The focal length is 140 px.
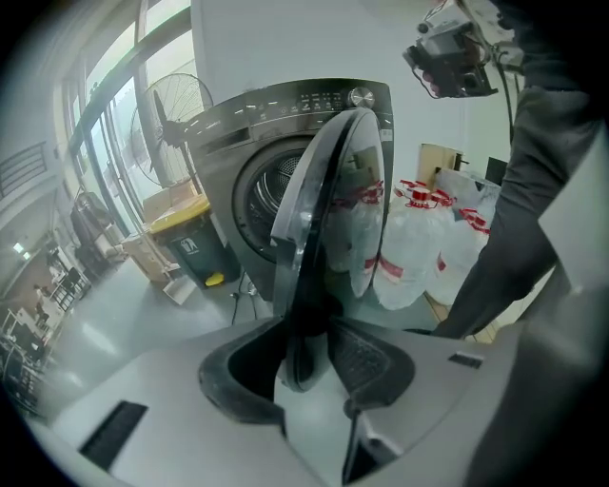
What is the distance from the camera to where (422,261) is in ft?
1.476

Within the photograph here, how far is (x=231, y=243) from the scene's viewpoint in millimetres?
521

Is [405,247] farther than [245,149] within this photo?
Yes

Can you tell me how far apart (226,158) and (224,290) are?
0.819 meters

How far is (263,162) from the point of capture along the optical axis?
361 mm

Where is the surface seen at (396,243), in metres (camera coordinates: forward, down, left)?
(0.475, -0.005, -0.339)

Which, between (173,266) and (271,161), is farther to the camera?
(173,266)

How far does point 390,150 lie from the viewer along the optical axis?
1.147ft

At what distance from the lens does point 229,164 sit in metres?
0.348

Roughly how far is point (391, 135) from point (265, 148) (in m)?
0.368

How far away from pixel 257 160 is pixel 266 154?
0.031 meters

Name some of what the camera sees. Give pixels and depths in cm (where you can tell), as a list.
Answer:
- standing fan (166,115)
- yellow-lidded bin (185,237): 60.6 cm
- door (329,209)

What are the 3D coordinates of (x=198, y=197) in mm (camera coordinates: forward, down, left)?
(769, -306, 673)

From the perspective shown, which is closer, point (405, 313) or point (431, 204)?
point (431, 204)

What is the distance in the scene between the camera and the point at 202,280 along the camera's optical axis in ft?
2.774

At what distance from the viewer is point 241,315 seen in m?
0.715

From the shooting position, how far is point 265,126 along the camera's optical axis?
29.5cm

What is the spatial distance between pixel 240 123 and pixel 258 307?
81.1 cm
